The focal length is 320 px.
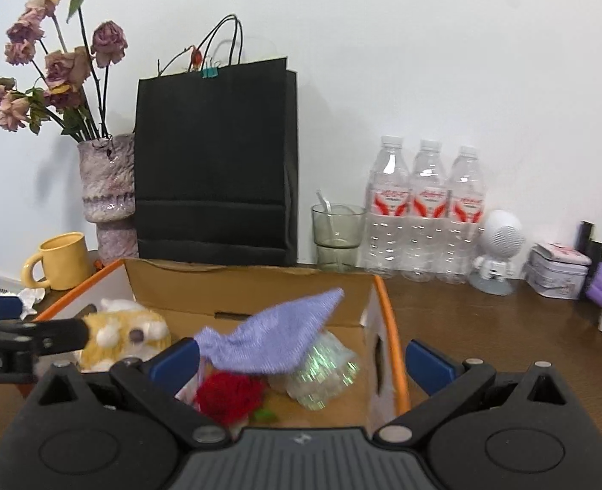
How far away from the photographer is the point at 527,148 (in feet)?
1.435

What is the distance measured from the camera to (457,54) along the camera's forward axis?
16.22 inches

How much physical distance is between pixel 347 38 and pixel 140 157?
0.382 meters

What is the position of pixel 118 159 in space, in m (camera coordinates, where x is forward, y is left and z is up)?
(0.460, 0.308, 0.148)

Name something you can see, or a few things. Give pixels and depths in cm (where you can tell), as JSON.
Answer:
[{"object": "yellow-and-white plush toy", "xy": [123, 333], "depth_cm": 24.5}, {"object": "open cardboard box", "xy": [255, 291], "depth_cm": 36.8}, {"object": "glass cup", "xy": [336, 230]}, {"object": "robot figurine", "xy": [495, 252], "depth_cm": 45.1}, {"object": "purple woven pouch", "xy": [277, 333]}]

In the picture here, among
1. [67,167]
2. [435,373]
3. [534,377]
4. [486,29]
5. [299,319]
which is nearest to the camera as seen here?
[534,377]

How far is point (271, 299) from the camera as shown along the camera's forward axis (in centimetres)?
36.9

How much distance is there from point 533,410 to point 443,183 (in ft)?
1.488

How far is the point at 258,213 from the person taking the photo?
17.15 inches

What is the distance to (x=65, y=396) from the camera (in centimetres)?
6.5

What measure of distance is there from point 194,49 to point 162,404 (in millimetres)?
519

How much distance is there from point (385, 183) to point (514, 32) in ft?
1.296

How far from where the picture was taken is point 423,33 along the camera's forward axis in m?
0.411

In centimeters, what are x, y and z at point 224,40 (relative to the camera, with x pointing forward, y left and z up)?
(46.7, 13.5, 36.4)

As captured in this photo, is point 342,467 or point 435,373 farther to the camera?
point 435,373

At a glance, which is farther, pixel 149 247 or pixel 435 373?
pixel 149 247

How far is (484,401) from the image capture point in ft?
0.240

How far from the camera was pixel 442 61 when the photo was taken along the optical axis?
42.3 cm
